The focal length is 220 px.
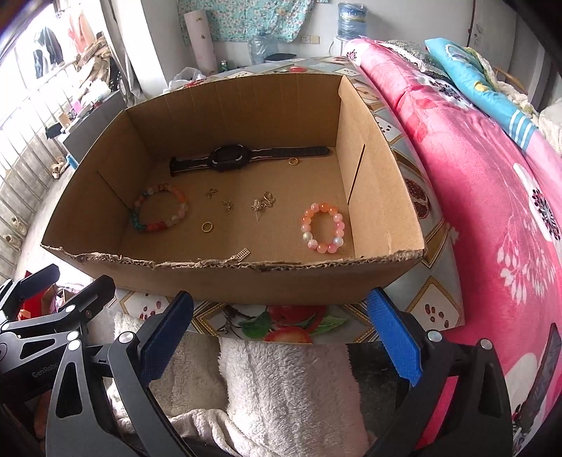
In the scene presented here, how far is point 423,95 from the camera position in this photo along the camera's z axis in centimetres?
31.2

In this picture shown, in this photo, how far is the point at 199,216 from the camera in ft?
0.783

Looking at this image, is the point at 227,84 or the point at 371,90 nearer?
the point at 227,84

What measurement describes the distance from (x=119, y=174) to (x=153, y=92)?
5.895ft

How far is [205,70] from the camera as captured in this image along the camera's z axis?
1480 millimetres

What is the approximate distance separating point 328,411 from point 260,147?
0.326 m

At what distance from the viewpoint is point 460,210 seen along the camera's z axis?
0.708ft

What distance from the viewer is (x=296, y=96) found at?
0.216 meters

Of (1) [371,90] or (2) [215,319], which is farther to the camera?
(1) [371,90]

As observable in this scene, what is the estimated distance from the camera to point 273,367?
169 millimetres

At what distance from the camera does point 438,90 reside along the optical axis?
34.4 cm

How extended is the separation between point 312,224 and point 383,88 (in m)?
0.475

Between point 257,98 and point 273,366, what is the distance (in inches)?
11.19

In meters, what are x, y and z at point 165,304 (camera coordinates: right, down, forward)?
(-0.114, 0.074, 0.190)

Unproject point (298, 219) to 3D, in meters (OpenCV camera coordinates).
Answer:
(0.021, -0.014, 0.227)

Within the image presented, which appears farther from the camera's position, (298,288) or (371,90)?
(371,90)

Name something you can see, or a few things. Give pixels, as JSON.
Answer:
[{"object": "pink-orange bead bracelet", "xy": [323, 227]}]

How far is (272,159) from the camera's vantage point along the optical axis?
273 millimetres
